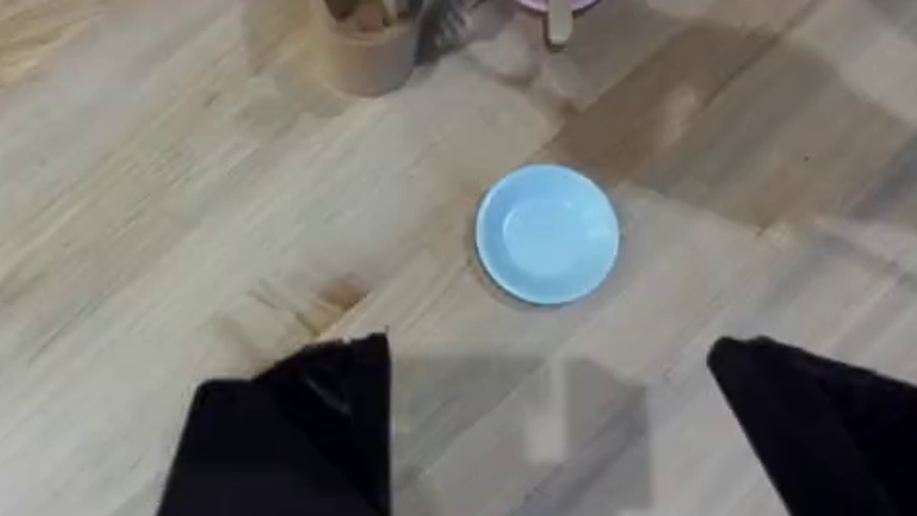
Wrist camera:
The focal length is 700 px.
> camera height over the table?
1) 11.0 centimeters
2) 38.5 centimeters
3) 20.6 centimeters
2
